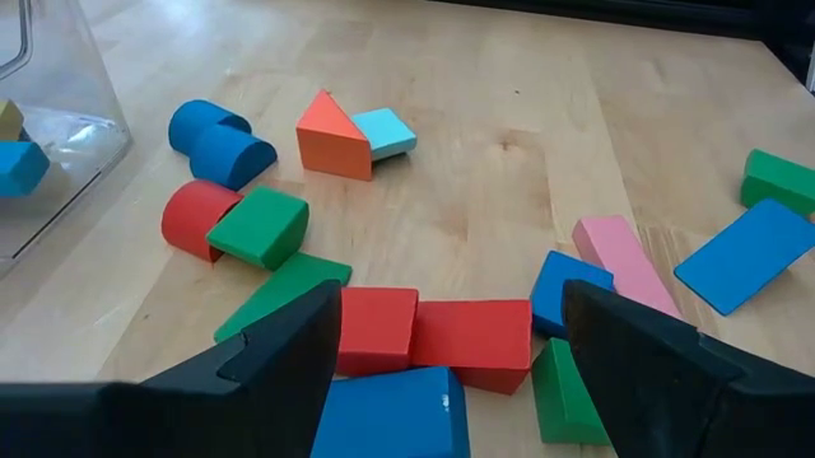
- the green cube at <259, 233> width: 1.4 inches
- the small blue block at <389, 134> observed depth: 9.4 inches
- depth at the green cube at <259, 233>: 7.2 inches
